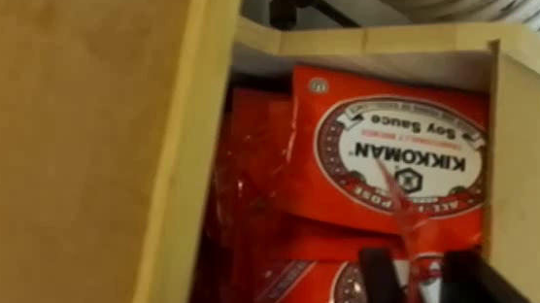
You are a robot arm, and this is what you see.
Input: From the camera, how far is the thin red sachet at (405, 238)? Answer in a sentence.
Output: From the viewpoint of this photo, the thin red sachet at (405, 238) is 189 mm away.
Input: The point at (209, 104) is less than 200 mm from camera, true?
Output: yes
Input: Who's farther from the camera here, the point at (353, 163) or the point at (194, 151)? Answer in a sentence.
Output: Of the two, the point at (353, 163) and the point at (194, 151), the farther is the point at (353, 163).
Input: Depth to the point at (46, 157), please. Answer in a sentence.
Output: Along the camera's viewing axis, the point at (46, 157) is 106 mm out.
